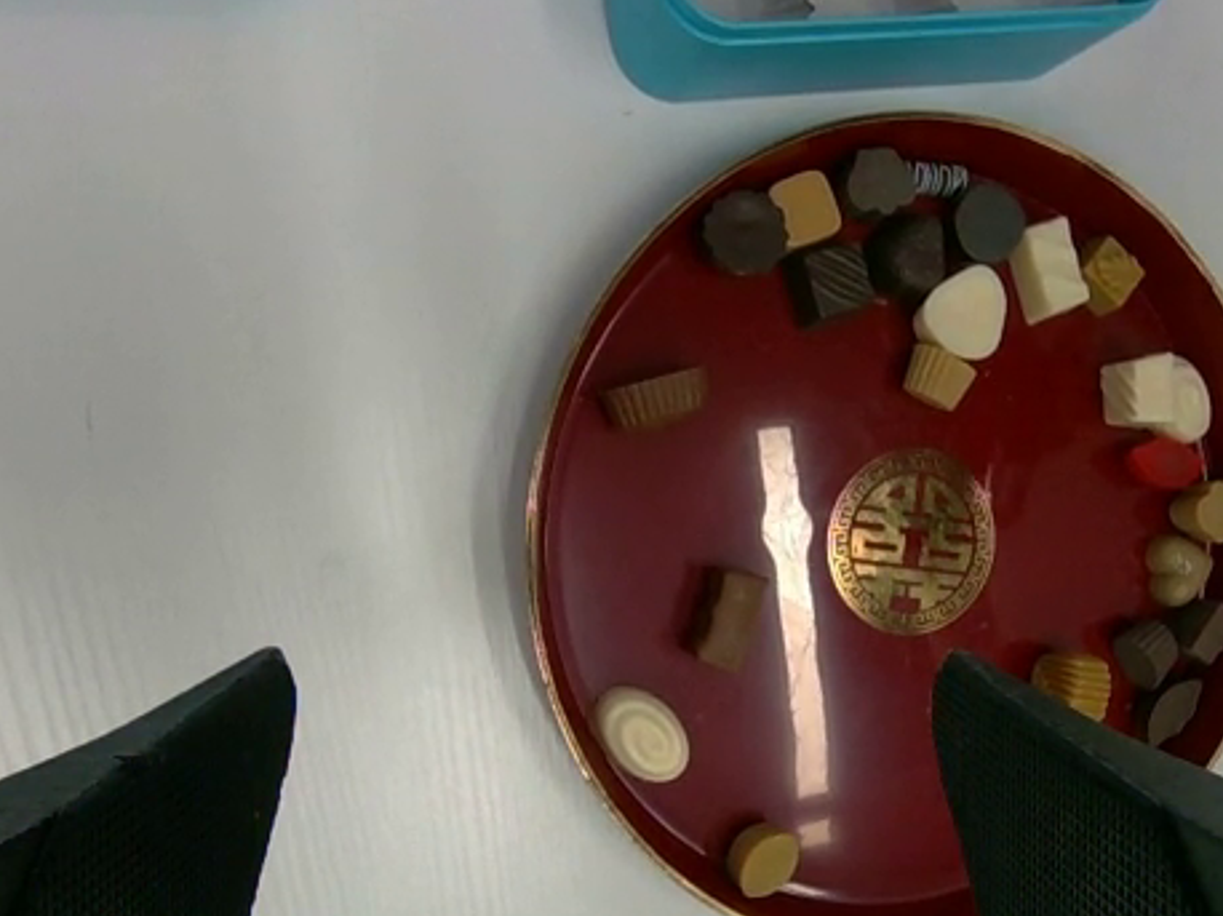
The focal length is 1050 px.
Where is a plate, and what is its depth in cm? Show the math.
Location: (658, 546)
Opposite edges: (583, 762), (1208, 277)
Apparent size = sqrt((1208 - 583)^2 + (762 - 277)^2) = 791 px
Real size ≈ 29.5 cm
Distance = focal length * real size / apparent size = 1050 * 29.5 / 791 = 39.2 cm
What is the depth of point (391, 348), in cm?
34.2
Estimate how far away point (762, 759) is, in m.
0.383
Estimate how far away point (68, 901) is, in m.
0.089
